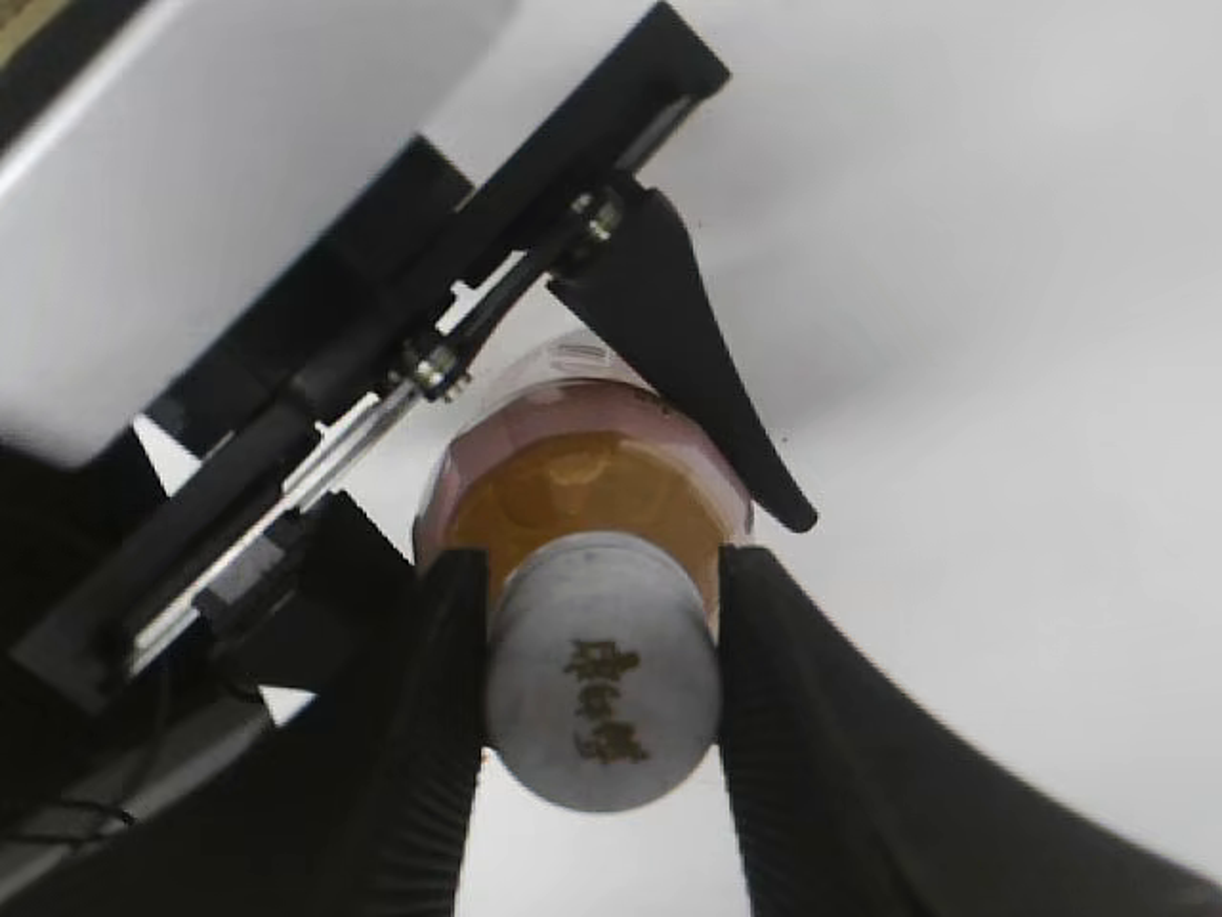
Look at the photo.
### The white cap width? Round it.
3 centimetres

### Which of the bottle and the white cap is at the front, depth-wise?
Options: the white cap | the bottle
the white cap

